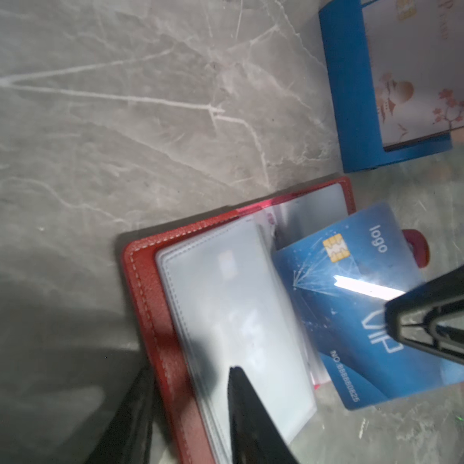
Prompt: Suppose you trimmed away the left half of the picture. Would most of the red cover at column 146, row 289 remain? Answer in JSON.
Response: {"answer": "no"}

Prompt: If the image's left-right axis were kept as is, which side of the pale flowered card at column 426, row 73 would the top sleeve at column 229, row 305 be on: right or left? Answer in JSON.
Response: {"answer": "left"}

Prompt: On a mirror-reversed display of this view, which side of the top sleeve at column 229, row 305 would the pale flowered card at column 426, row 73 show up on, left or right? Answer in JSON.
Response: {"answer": "left"}

